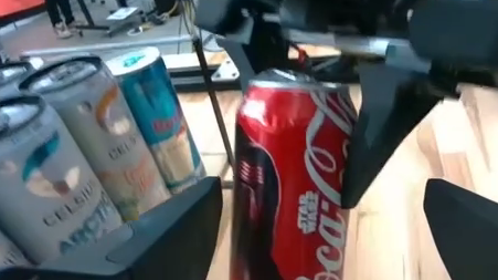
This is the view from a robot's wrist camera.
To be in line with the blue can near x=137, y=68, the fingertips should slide 13.4 cm to the left.
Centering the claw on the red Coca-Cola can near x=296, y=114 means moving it 0.8 cm to the left and 0.6 cm up.
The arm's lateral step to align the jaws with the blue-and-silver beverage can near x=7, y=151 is 15.1 cm to the left.
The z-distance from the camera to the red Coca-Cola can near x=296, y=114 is 16.6 cm.
